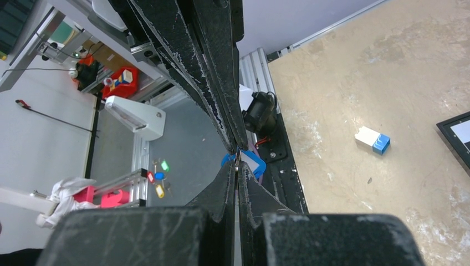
From this photo, how wide is the blue-and-white block at [372, 139]? (Unit: centimeters)

3.8 centimetres

